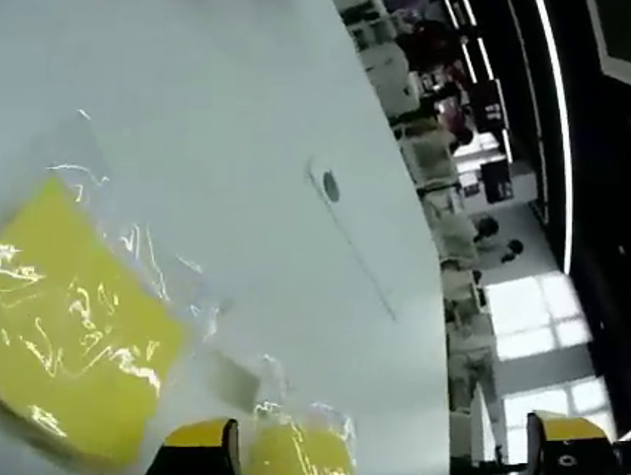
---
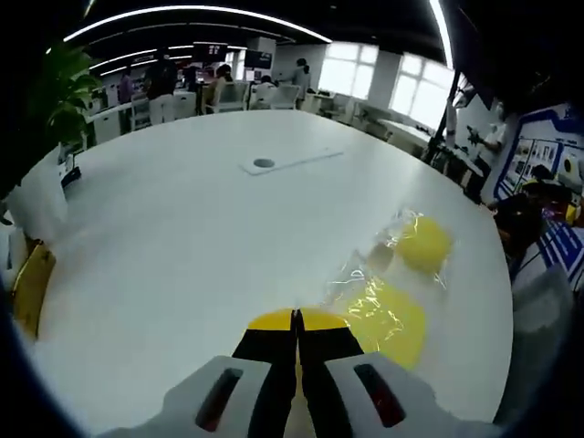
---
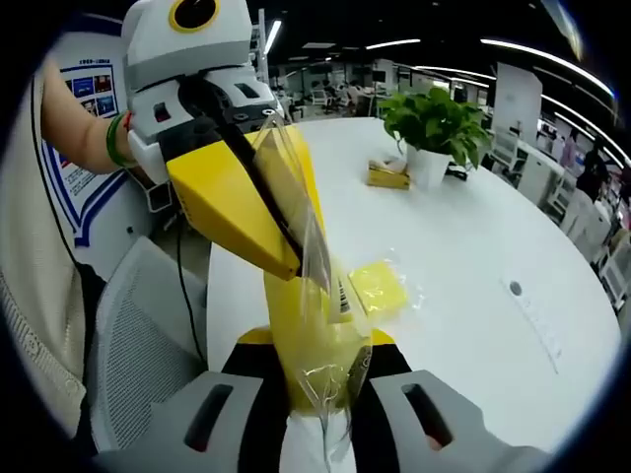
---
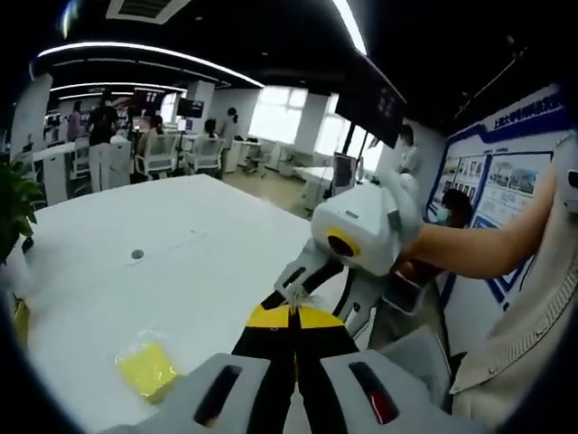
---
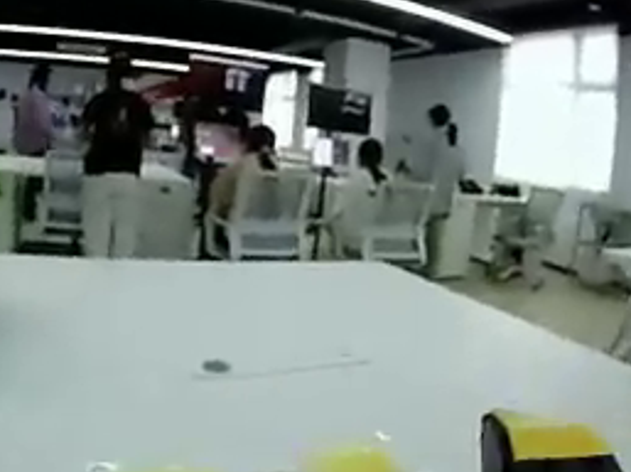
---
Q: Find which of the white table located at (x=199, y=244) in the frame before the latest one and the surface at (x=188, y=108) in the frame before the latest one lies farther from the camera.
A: the surface at (x=188, y=108) in the frame before the latest one
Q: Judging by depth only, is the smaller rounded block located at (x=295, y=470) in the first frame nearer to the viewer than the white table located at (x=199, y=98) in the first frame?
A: yes
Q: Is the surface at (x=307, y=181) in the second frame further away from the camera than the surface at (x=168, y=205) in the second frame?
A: yes
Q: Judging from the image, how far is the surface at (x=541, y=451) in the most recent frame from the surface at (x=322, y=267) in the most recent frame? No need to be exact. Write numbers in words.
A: one hundred thirty-four centimetres
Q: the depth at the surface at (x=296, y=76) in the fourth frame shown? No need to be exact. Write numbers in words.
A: three hundred sixty-one centimetres
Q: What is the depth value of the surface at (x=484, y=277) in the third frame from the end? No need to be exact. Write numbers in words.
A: thirty-three centimetres
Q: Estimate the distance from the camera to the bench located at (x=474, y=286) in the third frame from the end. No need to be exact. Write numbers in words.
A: thirty-two centimetres
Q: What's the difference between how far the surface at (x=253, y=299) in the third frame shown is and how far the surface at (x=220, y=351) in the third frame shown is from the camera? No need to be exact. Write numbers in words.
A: eight centimetres
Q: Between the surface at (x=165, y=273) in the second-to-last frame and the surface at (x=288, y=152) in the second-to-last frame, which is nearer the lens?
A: the surface at (x=165, y=273) in the second-to-last frame
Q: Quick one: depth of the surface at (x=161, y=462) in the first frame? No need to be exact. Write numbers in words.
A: seven centimetres
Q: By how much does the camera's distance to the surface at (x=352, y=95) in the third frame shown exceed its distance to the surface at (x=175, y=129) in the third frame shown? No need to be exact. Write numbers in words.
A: four hundred forty-seven centimetres
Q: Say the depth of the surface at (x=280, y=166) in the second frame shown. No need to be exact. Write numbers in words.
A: thirty-seven centimetres
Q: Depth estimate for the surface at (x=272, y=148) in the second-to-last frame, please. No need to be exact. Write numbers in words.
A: four hundred ninety-six centimetres
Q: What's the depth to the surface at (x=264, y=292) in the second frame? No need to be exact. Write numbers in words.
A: seventeen centimetres
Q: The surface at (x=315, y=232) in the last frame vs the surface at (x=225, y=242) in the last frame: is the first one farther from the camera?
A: yes
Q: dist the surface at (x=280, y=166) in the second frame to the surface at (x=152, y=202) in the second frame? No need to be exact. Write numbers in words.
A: twenty-five centimetres
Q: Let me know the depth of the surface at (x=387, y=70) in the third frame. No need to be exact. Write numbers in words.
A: three hundred ninety-eight centimetres
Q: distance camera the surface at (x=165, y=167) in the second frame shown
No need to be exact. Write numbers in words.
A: thirty-one centimetres
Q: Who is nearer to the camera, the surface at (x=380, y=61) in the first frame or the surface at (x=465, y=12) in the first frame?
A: the surface at (x=380, y=61) in the first frame
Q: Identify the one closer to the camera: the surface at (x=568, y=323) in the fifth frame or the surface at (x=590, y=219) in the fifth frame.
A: the surface at (x=568, y=323) in the fifth frame
